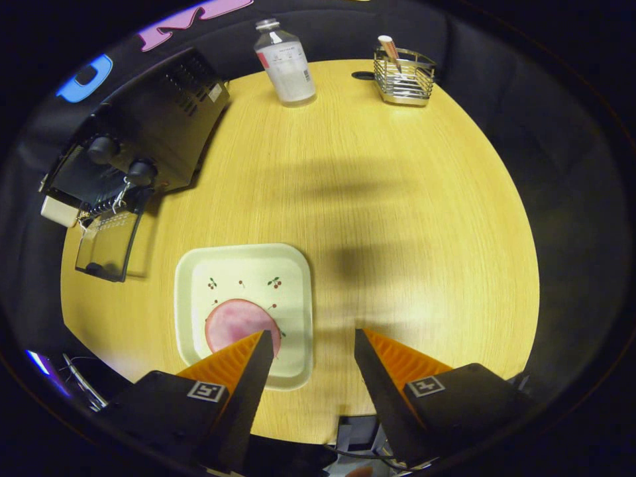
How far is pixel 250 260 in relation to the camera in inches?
8.38

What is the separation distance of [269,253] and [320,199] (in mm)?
81

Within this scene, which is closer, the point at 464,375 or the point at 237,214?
the point at 464,375

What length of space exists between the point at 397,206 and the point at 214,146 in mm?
286

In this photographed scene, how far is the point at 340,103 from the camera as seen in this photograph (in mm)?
265

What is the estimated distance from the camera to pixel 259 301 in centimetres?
19.9

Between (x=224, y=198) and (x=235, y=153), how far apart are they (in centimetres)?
8.3

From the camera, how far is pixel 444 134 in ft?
0.71

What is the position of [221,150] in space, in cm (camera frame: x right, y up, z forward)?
(-14.1, 15.2, 27.6)

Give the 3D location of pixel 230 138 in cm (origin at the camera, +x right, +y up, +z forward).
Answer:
(-13.1, 17.9, 28.2)

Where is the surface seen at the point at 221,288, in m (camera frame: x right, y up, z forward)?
(-0.103, -0.061, 0.210)

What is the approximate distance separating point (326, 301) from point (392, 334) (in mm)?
71

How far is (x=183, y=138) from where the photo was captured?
0.21 metres

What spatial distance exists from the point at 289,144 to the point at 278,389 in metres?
0.32

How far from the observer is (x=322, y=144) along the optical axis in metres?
0.24

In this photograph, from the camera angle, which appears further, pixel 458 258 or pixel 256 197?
pixel 256 197

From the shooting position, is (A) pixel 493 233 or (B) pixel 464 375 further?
(A) pixel 493 233

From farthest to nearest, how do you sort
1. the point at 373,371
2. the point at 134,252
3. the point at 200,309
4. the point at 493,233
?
the point at 134,252 > the point at 200,309 > the point at 493,233 > the point at 373,371

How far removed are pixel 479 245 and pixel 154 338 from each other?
42.2 centimetres

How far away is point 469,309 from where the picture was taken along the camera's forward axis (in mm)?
157

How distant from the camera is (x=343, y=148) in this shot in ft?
0.77

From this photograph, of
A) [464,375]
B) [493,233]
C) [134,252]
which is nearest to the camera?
[464,375]

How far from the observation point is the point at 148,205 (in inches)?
10.96
